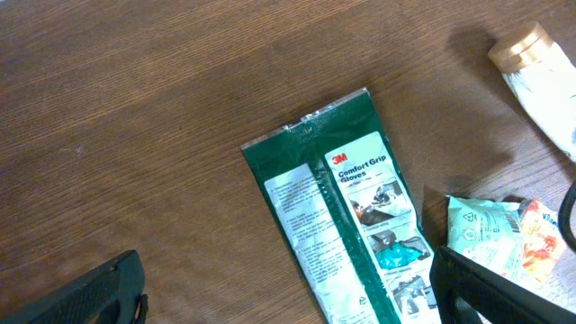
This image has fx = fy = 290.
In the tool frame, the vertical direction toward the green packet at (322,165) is down.
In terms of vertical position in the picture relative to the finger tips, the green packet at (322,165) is further up.
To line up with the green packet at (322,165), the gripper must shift right.
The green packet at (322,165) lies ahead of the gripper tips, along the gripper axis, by 0.200 metres.
